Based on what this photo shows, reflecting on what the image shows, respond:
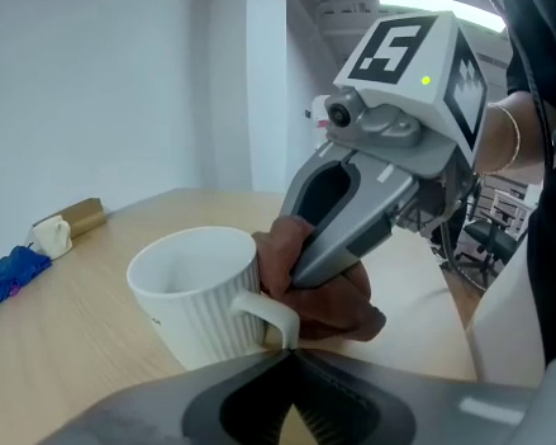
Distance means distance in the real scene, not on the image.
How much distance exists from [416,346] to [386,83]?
0.707 ft

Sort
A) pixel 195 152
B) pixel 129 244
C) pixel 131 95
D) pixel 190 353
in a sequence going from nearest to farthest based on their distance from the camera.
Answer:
pixel 190 353, pixel 129 244, pixel 131 95, pixel 195 152

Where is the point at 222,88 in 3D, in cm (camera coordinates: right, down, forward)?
(-26.6, -65.6, 83.4)

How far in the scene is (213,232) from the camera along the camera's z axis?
0.152m

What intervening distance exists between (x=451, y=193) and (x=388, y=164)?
50mm

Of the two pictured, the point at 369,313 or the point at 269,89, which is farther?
the point at 269,89

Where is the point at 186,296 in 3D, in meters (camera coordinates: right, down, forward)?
(-0.047, 0.037, 0.088)

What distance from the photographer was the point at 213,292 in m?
0.092

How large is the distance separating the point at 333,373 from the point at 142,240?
451mm

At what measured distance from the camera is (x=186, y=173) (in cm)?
88.7

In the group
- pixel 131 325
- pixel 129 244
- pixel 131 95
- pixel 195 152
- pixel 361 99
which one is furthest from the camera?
pixel 195 152

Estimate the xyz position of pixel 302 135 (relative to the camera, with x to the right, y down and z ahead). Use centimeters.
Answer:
(26.3, -98.2, 207.8)

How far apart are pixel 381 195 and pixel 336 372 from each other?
3.94 inches

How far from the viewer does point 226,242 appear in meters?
0.150

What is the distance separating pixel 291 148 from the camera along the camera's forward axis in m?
1.927

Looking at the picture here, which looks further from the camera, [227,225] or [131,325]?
[227,225]

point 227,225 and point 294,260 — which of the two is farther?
point 227,225

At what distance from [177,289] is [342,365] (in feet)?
0.460

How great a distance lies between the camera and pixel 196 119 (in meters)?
0.875

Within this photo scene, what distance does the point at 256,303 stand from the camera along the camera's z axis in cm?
9.6

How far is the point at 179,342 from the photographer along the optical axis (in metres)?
0.100

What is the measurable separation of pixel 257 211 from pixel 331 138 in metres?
0.364

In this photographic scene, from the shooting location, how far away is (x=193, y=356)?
0.106 m
